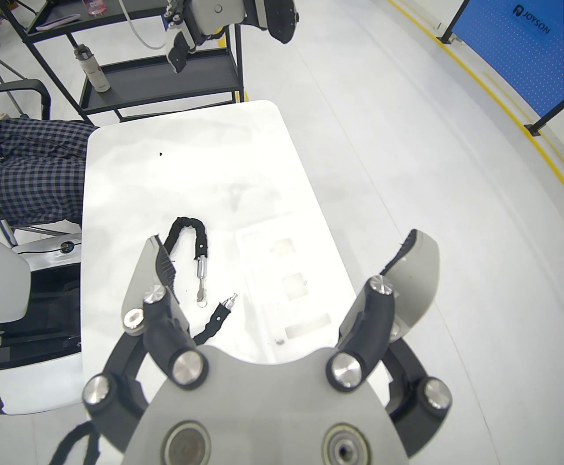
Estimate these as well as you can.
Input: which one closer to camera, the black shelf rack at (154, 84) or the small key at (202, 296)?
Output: the small key
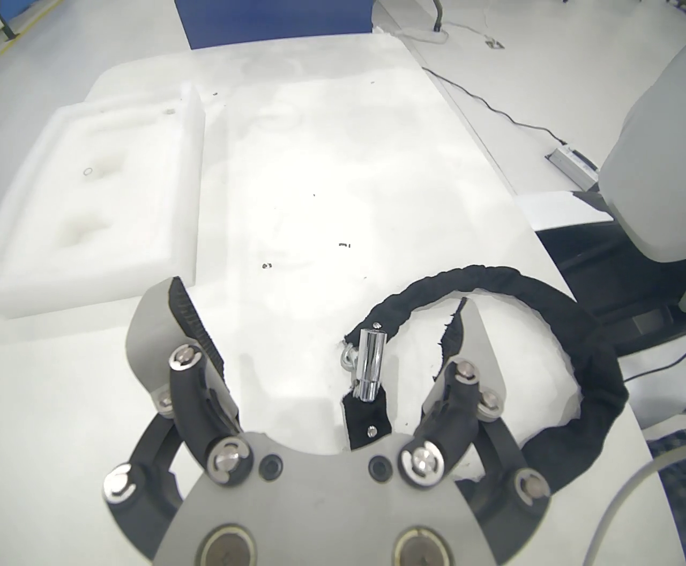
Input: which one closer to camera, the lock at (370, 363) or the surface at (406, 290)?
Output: the lock at (370, 363)
